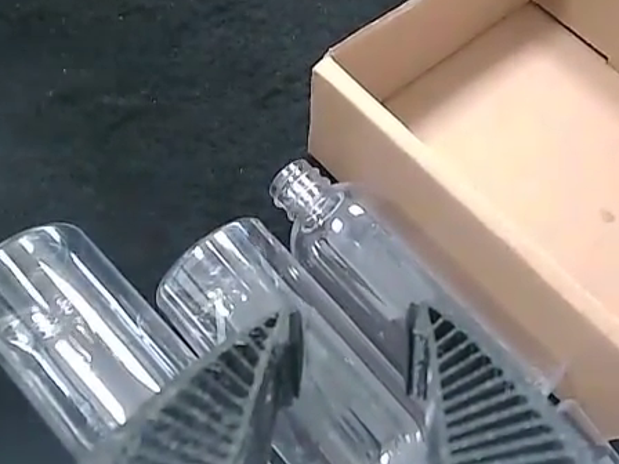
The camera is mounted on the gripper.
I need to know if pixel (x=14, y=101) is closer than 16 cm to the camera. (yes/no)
No.
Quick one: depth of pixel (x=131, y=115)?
~26.6 cm.
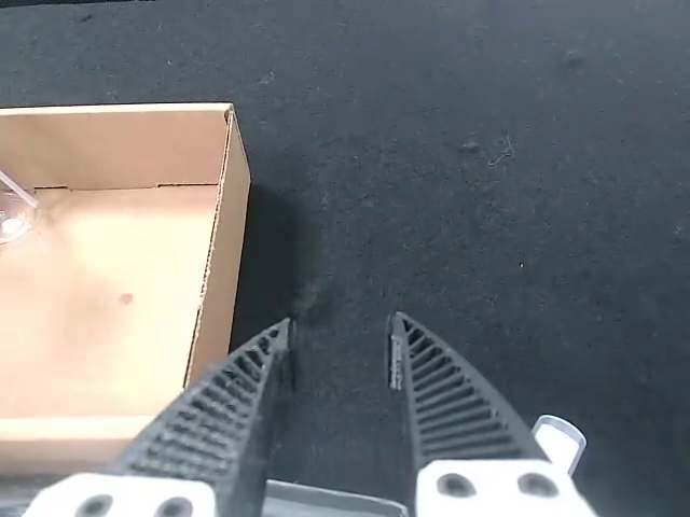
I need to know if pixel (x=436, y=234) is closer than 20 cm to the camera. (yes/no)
No.
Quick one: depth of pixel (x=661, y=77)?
~29.7 cm.
